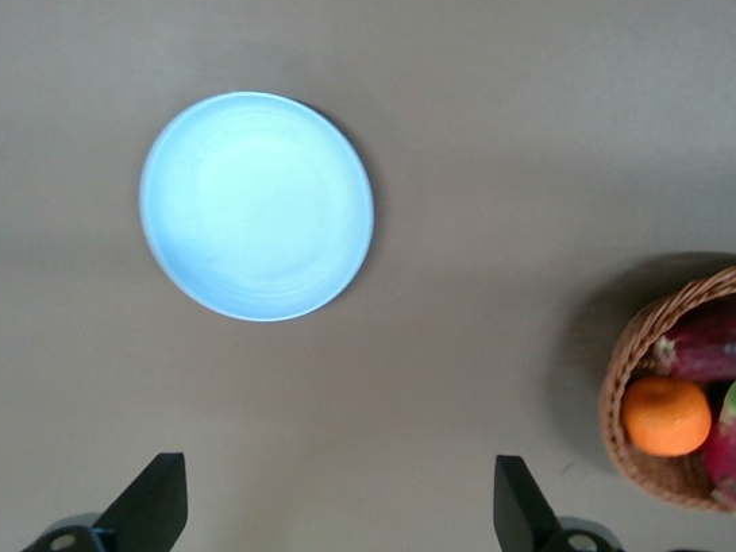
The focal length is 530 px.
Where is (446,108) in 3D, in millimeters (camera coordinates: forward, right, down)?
(443, 66, -141)

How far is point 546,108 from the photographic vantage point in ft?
1.445

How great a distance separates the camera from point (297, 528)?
580mm

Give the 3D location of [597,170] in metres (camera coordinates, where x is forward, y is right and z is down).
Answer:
(0.453, 0.200, -0.092)

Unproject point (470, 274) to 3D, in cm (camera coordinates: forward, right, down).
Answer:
(48.5, 9.5, -0.1)

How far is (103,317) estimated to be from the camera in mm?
511

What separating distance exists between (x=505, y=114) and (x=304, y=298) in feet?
0.781

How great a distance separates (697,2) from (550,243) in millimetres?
219

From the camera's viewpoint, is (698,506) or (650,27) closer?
(650,27)

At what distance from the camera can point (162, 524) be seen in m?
0.135

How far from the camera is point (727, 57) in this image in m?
0.424

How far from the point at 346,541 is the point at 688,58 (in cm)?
57.9

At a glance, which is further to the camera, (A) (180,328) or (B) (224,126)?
(A) (180,328)

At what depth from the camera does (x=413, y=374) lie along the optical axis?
1.700 ft

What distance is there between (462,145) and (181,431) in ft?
1.320

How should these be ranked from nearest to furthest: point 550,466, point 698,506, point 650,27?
1. point 650,27
2. point 698,506
3. point 550,466

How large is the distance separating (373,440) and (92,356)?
0.976ft

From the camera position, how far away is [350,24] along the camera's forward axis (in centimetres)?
42.7

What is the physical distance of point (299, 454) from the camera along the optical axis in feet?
1.806

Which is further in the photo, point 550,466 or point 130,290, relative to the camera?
point 550,466

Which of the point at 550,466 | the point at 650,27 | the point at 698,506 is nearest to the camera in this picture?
the point at 650,27

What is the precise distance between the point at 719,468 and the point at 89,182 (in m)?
0.605

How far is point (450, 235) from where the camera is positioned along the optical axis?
475 mm
